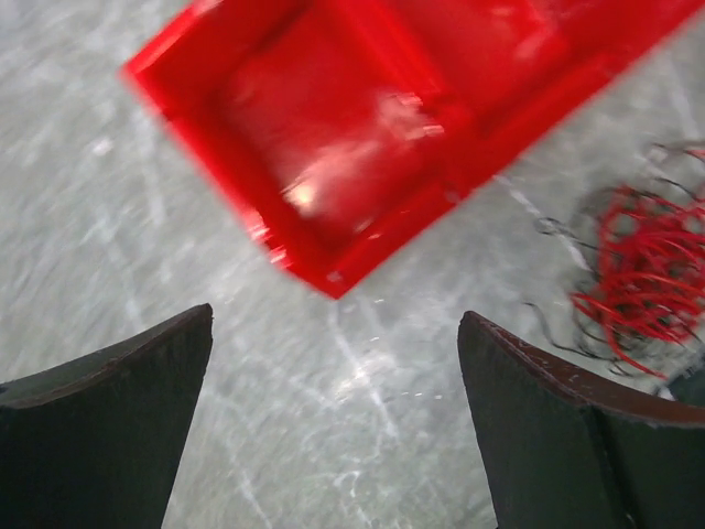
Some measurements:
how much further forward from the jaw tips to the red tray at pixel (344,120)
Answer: 19.0 centimetres.
